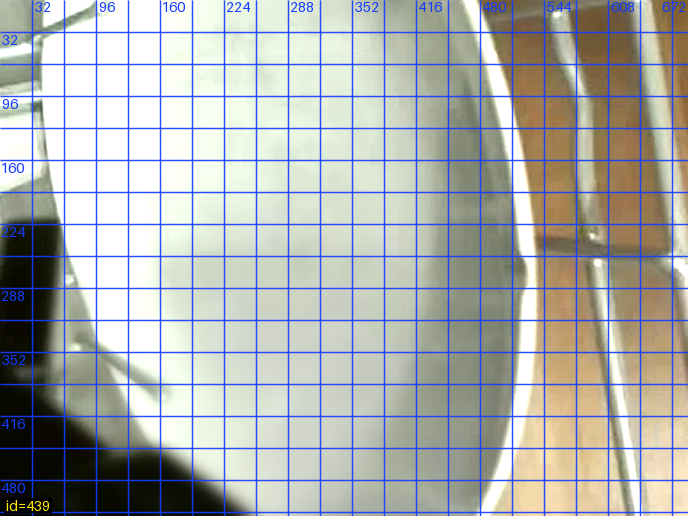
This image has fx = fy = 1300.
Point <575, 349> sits 46.5 in from the camera.
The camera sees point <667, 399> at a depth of 48.4 in.
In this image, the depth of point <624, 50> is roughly 46.4 in.
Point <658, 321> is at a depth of 48.0 in.
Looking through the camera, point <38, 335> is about 5.0 in away.
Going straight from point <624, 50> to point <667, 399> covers 12.3 in.
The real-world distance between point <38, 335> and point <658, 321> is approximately 44.7 in.
